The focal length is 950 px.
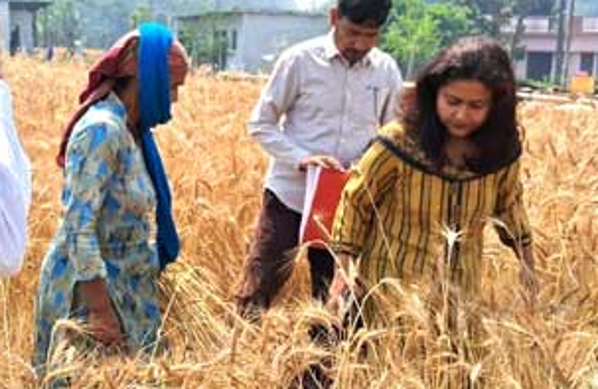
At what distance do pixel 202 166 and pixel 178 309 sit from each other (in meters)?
1.92

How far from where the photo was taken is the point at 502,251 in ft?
11.6

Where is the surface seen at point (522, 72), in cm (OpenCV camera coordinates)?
(1523, -840, 6621)

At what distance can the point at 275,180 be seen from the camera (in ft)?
13.0

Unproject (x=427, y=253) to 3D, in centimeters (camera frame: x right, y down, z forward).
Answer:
(37, 17, 279)

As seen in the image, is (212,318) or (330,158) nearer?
(212,318)

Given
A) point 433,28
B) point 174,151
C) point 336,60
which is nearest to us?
point 336,60

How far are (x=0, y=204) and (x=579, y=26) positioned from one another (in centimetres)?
6829

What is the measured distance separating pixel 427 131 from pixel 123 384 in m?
1.20

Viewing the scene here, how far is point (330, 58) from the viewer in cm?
407

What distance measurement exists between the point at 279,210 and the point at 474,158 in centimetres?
129

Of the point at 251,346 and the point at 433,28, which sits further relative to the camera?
the point at 433,28

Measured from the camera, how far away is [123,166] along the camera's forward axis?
2.52 meters

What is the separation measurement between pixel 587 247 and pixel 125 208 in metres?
1.91

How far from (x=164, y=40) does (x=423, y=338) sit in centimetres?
104

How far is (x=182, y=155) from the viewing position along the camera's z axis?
592cm

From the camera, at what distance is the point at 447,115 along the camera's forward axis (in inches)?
108

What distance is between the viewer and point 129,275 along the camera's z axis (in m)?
2.63

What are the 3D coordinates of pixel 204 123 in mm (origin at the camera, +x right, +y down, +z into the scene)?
(-814, -610, 8087)

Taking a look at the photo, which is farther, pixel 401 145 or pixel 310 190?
pixel 310 190

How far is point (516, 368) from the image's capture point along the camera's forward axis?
2.33 meters

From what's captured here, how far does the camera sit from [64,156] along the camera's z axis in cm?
268

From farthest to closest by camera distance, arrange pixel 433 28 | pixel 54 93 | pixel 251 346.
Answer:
pixel 433 28
pixel 54 93
pixel 251 346
